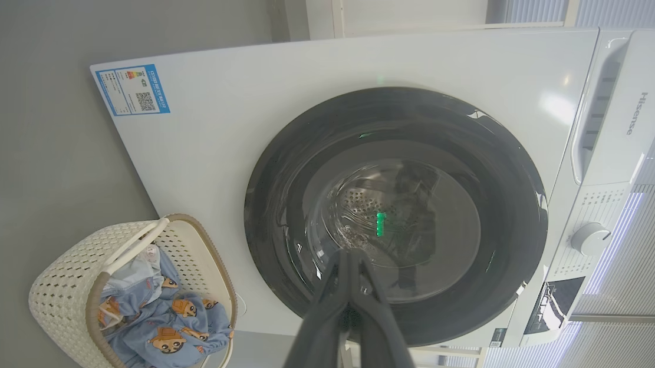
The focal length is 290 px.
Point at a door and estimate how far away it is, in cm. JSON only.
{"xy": [275, 194], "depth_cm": 44.4}
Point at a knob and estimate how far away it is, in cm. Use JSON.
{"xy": [591, 238], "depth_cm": 42.6}
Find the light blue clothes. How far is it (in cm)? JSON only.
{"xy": [169, 330], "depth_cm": 45.3}
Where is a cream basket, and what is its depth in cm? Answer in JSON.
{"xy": [63, 289], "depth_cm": 32.8}
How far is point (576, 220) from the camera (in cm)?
42.5
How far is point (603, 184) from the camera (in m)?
0.39
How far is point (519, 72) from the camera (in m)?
0.33
